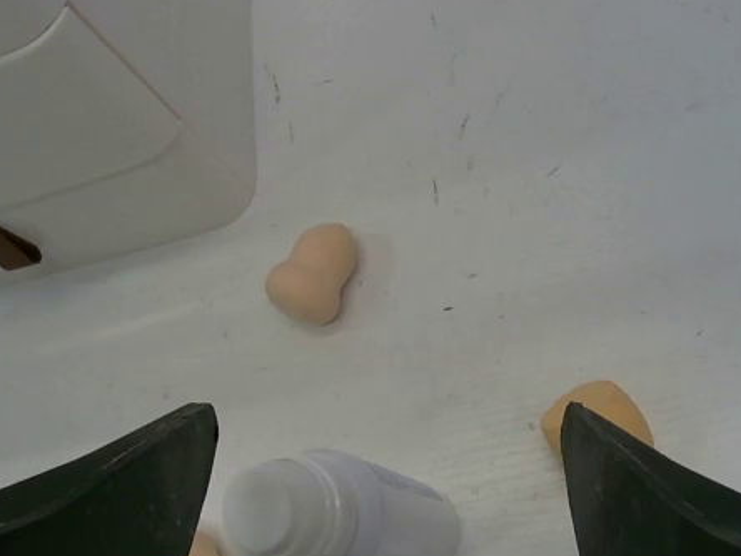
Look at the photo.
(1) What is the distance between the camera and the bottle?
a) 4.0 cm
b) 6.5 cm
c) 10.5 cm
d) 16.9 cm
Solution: d
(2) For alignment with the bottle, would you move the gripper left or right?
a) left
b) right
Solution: a
